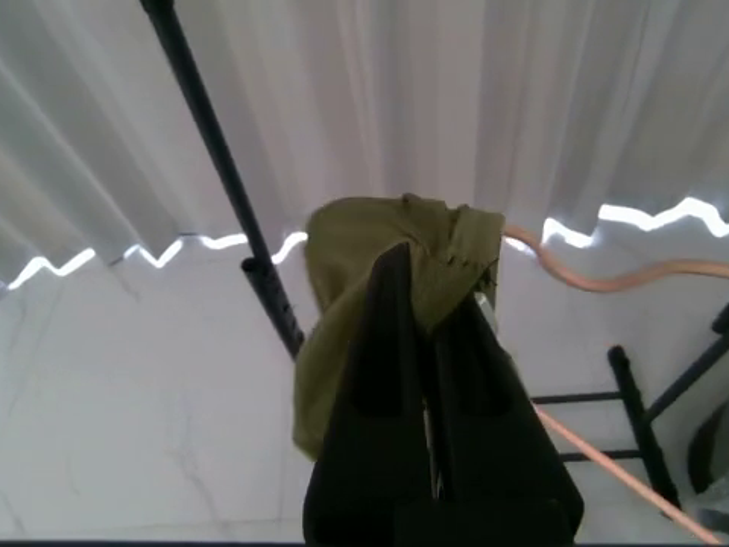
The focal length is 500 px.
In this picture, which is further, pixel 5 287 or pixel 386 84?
pixel 5 287

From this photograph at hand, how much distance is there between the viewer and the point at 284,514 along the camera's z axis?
3.768 ft

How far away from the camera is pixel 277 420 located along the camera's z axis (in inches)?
50.54

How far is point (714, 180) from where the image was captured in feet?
4.539

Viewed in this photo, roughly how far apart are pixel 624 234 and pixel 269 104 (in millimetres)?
1118

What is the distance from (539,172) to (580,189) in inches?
6.89

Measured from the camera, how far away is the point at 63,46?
1.047 metres

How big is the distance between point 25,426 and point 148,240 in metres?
0.611

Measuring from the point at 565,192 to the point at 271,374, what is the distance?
38.82 inches

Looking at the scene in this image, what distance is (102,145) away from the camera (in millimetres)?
1263

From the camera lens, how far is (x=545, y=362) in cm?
129.3

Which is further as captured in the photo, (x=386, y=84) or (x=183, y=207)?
(x=183, y=207)

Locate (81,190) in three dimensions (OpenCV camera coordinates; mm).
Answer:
(-788, -231, 1371)

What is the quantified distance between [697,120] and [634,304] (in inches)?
19.73

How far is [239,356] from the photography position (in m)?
1.402

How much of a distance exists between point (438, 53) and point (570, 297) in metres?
0.765

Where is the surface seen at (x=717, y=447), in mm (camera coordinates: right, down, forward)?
(686, 338, 935)

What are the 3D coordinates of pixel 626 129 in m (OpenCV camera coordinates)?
(0.655, -0.359, 1.213)

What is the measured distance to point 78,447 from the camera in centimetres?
129.7

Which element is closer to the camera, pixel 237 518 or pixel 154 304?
pixel 237 518

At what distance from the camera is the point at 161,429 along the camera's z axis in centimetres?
130.1
